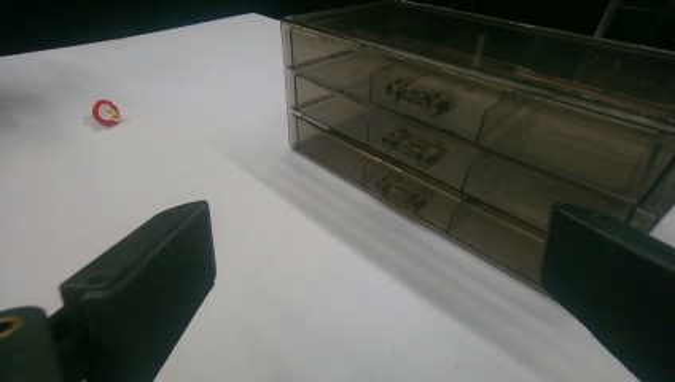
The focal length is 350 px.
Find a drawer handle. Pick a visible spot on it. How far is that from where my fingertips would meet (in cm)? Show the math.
Where the fingertips would meet: at (364, 217), depth ≈ 11.2 cm
Drawer handle: at (401, 142), depth ≈ 21.0 cm
Ahead = object depth − fingertip depth = 21.0 − 11.2 = 9.8 cm
Right of the fingertips ≈ 3.1 cm
Down from the fingertips ≈ -3.8 cm
Straight-line distance = √(ahead² + right² + down²) = √(9.8² + 3.1² + (-3.8)²) = 11.0 cm
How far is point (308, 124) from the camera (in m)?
0.269
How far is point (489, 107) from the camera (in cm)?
16.5
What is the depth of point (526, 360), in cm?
16.2
